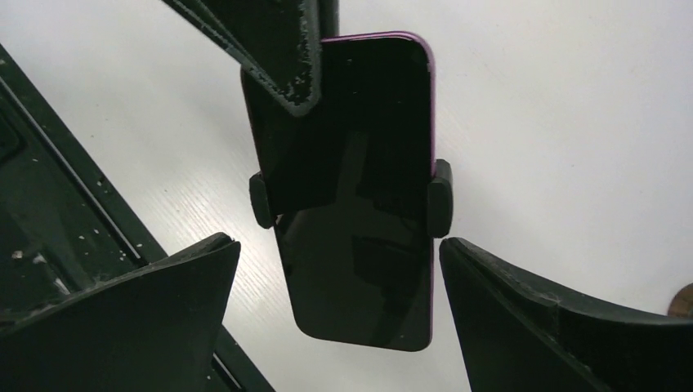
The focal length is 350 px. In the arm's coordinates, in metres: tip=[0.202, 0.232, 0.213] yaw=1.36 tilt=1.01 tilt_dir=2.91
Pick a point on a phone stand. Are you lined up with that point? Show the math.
Phone stand: at (439, 207)
Where the gripper would land, going straight down: (337, 237)
Gap right in the picture ≈ 0.038 m
Gap up in the picture ≈ 0.011 m
Picture right, in the arm's axes = (cos(yaw), sin(yaw)) = (cos(1.36), sin(1.36)) = (0.209, 0.978)
Picture up, in the arm's axes = (-sin(yaw), cos(yaw)) = (-0.978, 0.209)
Move = gap right · picture right + gap up · picture up = 0.038 · (0.209, 0.978) + 0.011 · (-0.978, 0.209) = (-0.003, 0.039) m
New position = tip + move = (0.202, 0.232) + (-0.003, 0.039) = (0.199, 0.271) m
Distance to move = √((-0.003)² + 0.039²) = 0.039 m
Lined up (within 0.02 m)? 0.039 ≥ 0.02, so no
